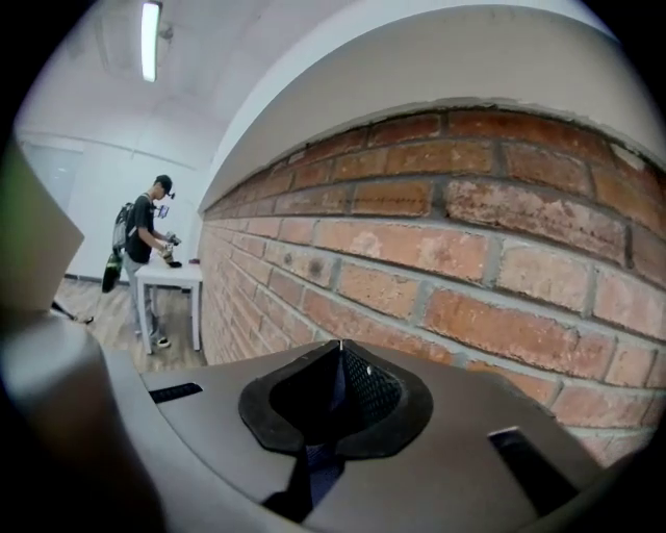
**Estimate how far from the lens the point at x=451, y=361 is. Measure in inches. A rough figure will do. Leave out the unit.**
5

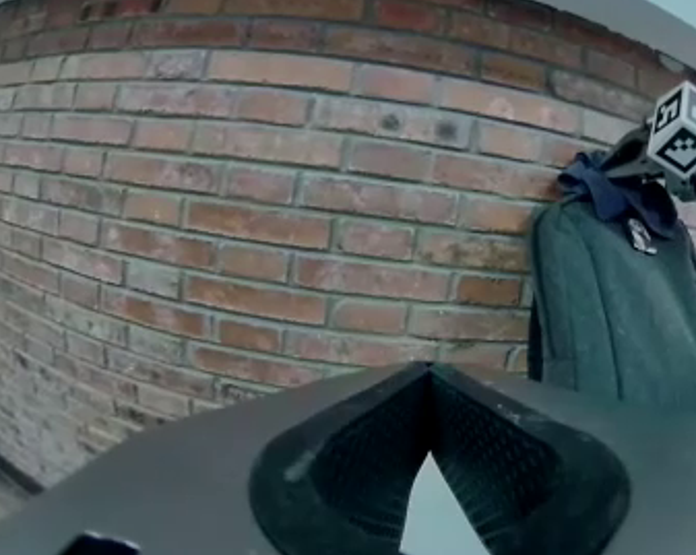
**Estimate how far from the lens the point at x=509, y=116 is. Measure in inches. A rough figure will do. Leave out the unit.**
15

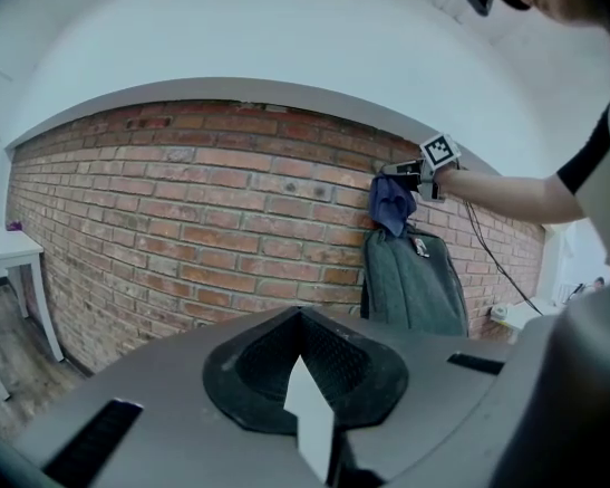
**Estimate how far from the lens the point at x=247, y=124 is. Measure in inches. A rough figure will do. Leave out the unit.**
16

